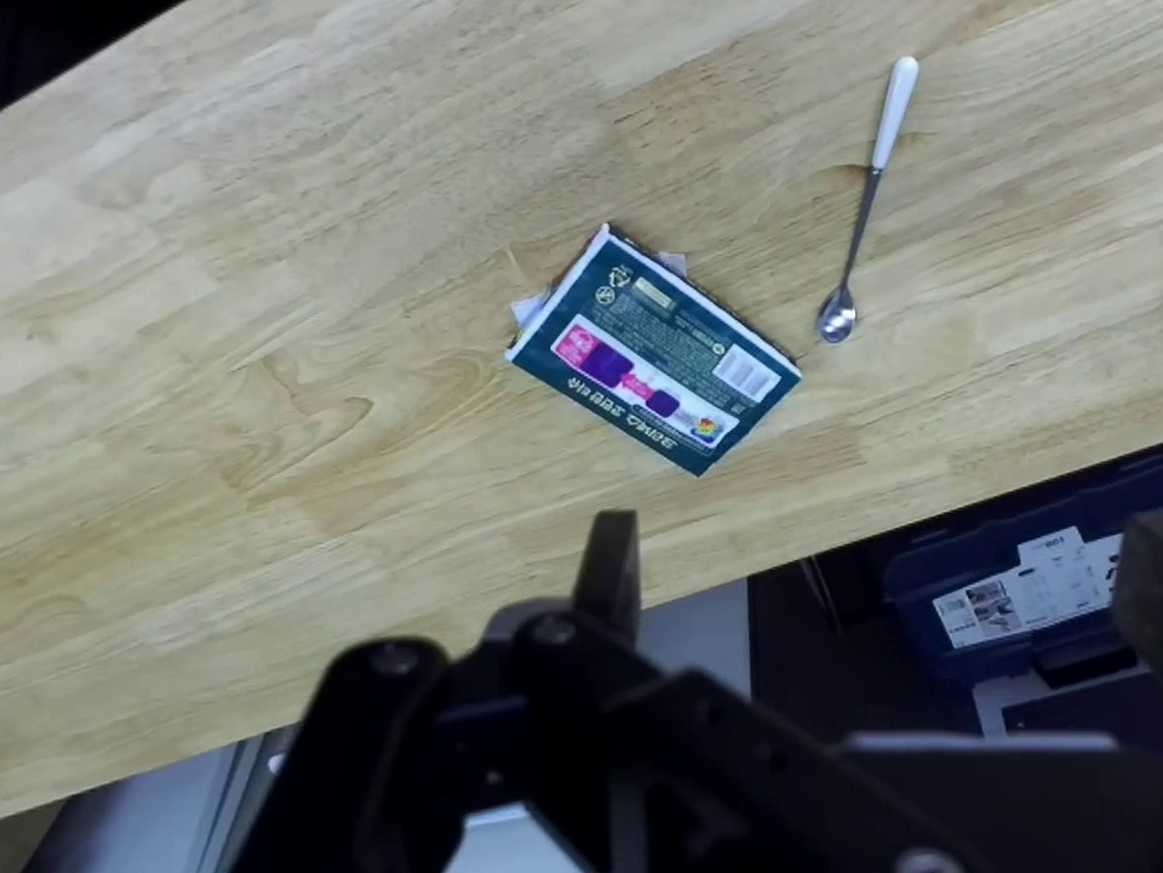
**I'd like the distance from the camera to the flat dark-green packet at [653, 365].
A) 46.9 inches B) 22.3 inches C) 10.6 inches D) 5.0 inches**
B

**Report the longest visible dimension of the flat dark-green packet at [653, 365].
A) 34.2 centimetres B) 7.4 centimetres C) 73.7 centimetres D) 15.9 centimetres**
D

